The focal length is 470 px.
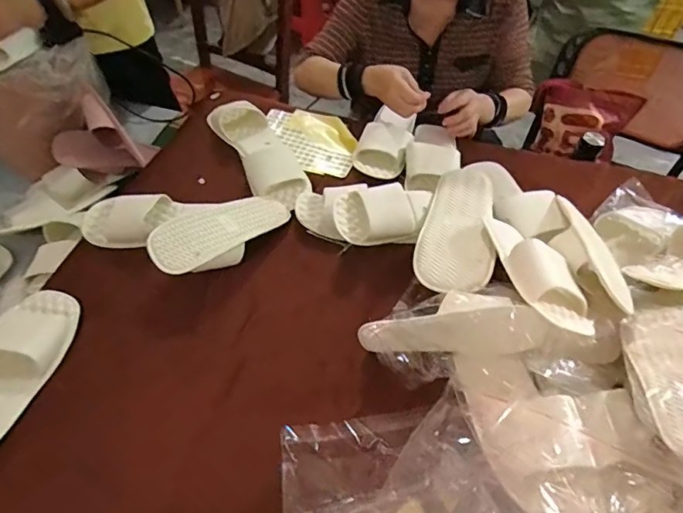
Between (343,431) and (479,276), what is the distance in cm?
27.4

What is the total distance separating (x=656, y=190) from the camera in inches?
33.91

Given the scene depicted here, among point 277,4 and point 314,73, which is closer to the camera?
point 314,73

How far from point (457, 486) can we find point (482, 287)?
25.6 cm

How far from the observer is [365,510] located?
52.8cm

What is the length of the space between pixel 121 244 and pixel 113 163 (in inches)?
13.05

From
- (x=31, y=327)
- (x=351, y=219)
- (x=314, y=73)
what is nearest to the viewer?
(x=31, y=327)

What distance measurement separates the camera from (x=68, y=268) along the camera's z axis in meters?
0.72

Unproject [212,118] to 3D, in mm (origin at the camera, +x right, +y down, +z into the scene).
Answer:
(-253, -269, 924)

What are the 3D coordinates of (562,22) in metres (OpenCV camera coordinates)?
(0.953, -1.009, 2.038)

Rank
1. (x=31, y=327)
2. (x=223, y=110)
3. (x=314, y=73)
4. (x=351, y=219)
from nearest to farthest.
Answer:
(x=31, y=327) < (x=351, y=219) < (x=223, y=110) < (x=314, y=73)

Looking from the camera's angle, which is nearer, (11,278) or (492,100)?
(11,278)

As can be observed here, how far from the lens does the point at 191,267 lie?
2.225 ft

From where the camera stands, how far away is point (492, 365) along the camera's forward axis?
58.7 centimetres

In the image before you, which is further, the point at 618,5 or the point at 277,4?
the point at 618,5

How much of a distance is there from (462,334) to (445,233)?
7.79 inches

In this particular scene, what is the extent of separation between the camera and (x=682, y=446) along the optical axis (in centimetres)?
46.8

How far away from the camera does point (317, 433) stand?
22.90 inches

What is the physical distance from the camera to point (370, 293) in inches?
28.22

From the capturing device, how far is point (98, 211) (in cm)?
76.5

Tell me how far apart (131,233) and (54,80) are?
0.36 metres

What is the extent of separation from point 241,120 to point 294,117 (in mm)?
107

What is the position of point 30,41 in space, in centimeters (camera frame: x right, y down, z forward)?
(-60.1, -41.6, 91.6)
